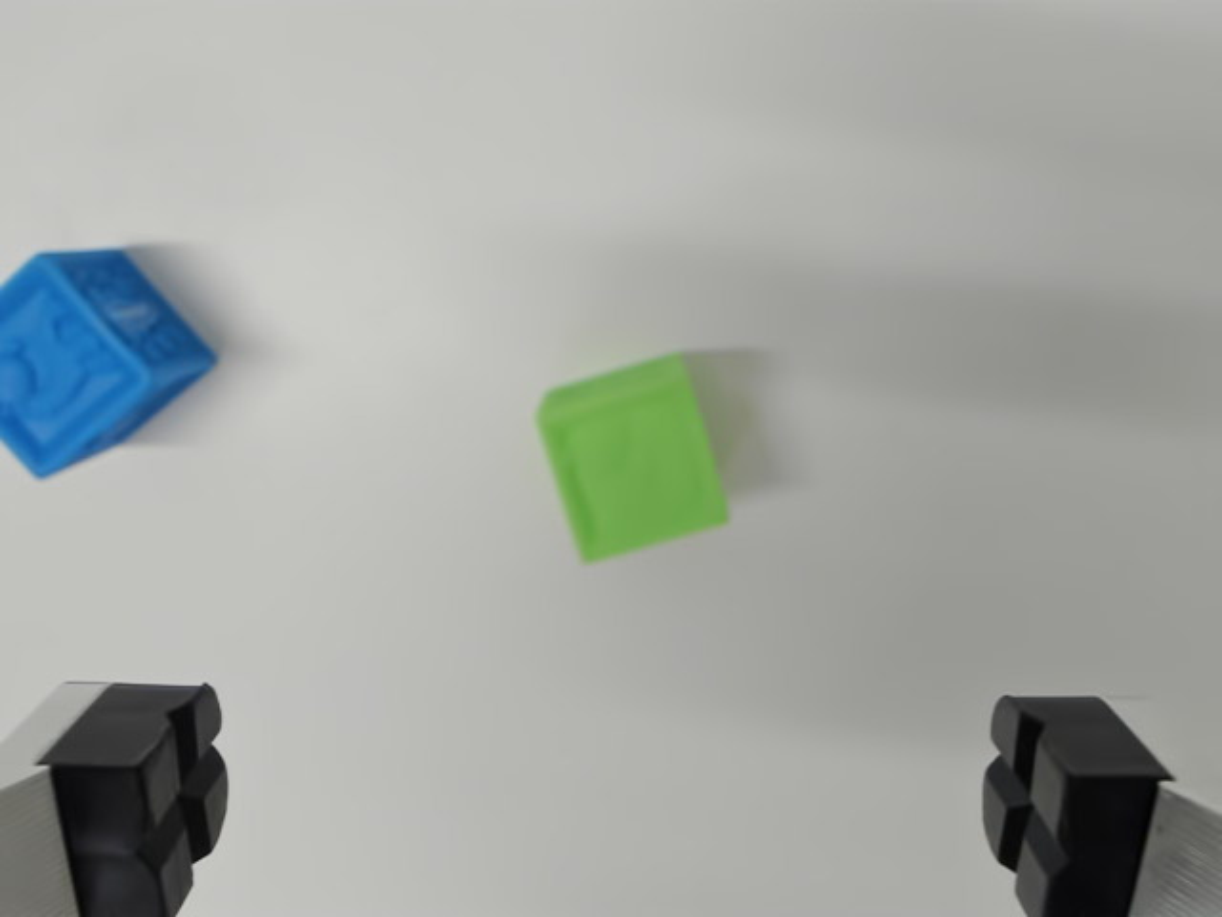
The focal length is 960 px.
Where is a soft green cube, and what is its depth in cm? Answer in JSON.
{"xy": [625, 440], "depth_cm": 32.5}
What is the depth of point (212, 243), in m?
0.360
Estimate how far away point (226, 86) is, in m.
0.349
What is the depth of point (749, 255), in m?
0.361
